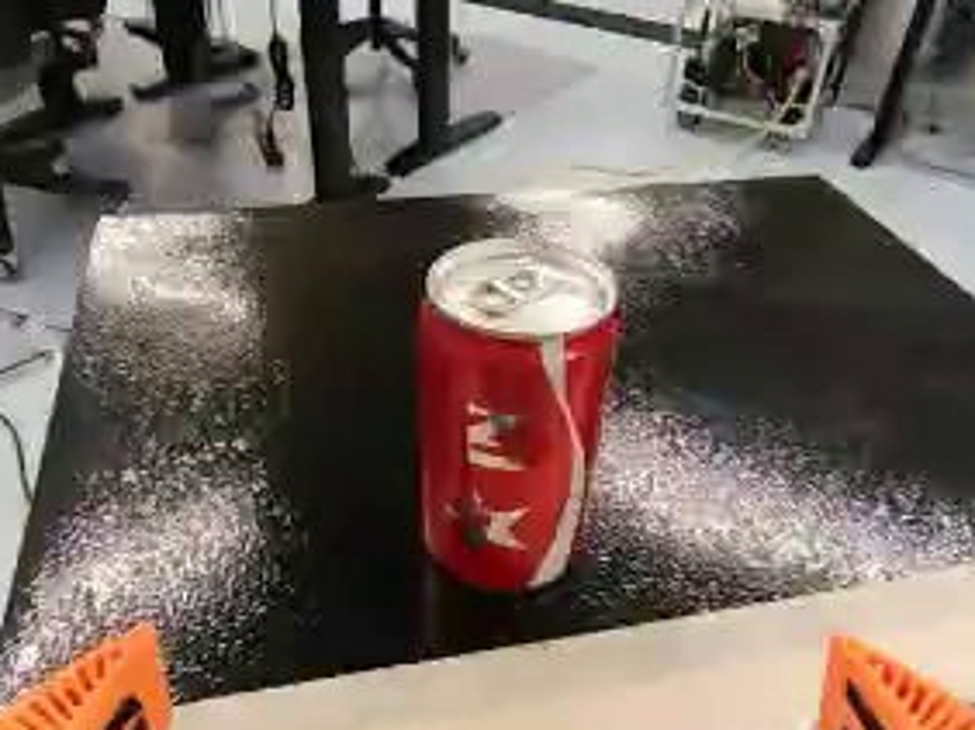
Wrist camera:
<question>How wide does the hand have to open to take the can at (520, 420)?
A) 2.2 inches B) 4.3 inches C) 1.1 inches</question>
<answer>A</answer>
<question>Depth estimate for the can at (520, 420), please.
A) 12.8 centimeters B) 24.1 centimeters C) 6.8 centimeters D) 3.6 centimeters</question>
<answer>B</answer>
